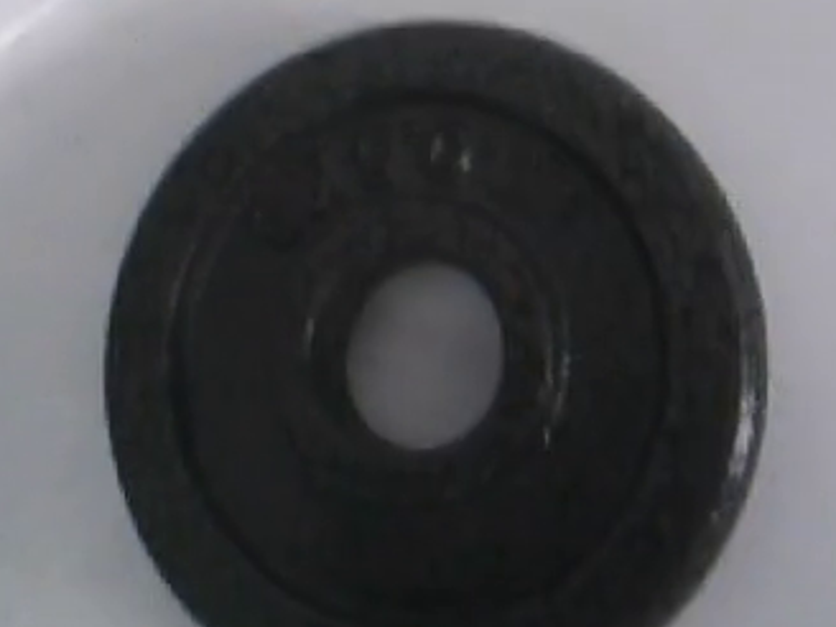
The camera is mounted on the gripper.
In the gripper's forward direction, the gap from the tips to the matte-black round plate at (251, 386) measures 2 inches.
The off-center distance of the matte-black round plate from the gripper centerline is 1 inch to the left.
